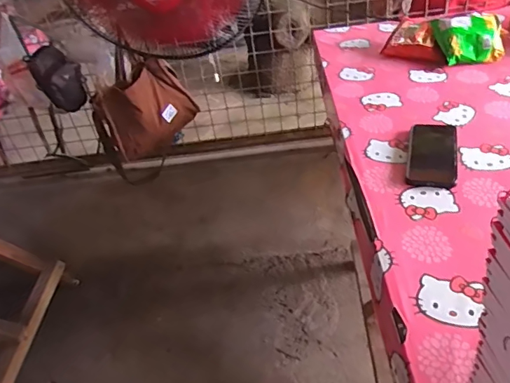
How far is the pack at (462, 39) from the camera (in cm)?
101.3
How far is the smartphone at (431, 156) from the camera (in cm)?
75.9
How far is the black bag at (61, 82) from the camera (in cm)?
127.6
